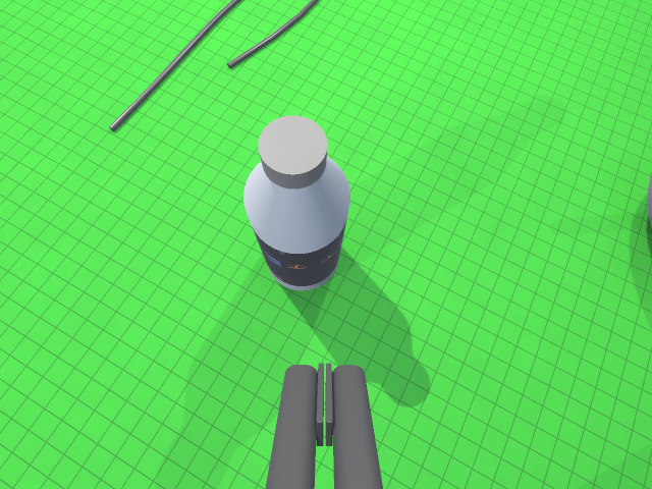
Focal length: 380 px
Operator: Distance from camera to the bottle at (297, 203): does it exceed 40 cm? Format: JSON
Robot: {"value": false}
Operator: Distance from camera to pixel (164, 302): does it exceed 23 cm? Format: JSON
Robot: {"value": true}
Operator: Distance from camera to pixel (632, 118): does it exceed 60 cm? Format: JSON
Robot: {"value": false}
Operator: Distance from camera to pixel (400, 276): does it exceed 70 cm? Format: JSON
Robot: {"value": false}
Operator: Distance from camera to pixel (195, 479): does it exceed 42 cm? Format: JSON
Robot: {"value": false}
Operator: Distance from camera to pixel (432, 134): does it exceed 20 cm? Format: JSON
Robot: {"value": true}
